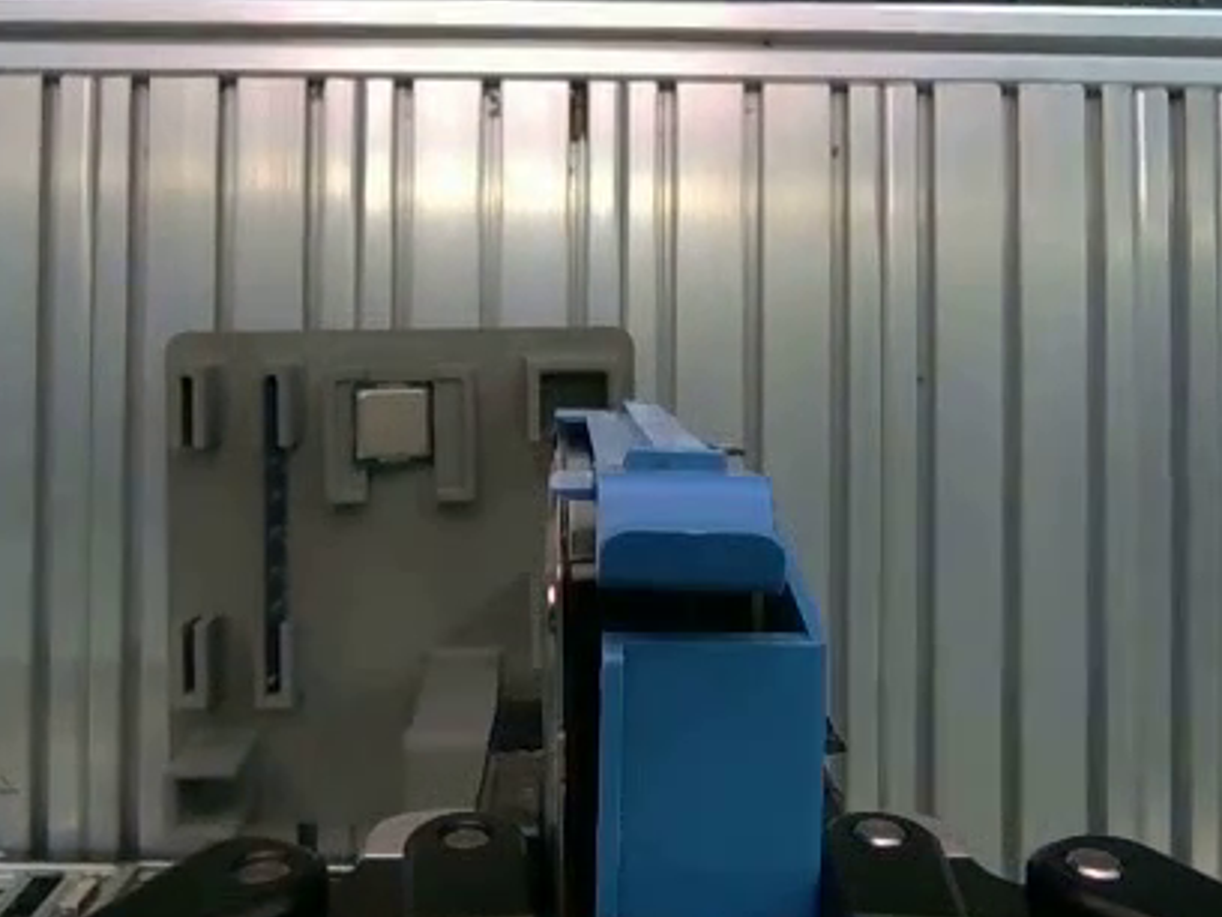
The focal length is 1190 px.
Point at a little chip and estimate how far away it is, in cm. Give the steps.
Pixel: (396, 424)
Endpoints: (393, 388), (393, 462)
Apparent size = 462 − 388 = 74 px
Actual size ≈ 3.3 cm
Depth = focal length × actual size / apparent size = 1190 × 3.3 / 74 = 53.1 cm
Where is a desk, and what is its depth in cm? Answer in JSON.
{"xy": [1061, 468], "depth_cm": 54.5}
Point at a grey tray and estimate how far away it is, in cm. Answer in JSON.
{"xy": [226, 558], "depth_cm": 52.3}
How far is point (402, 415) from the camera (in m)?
0.521
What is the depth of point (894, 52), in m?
0.548
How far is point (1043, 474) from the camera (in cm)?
54.5
